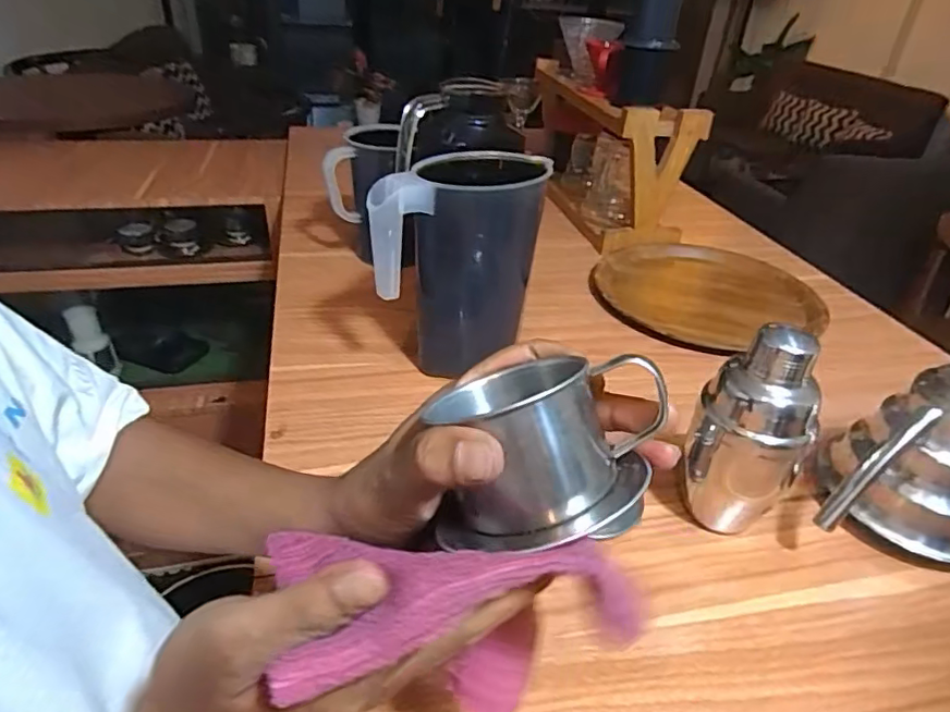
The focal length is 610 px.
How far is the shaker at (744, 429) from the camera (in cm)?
45.6
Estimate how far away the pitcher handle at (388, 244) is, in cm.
54.9
